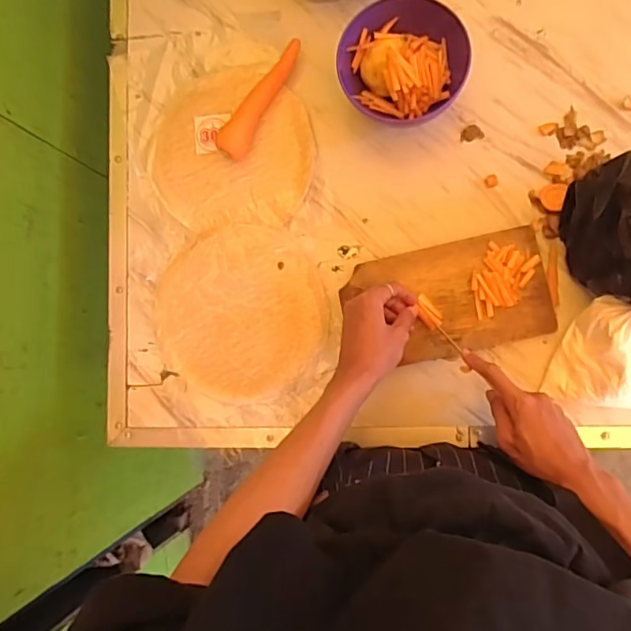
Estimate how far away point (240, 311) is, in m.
0.69
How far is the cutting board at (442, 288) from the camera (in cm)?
66.5
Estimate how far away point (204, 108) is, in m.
0.71
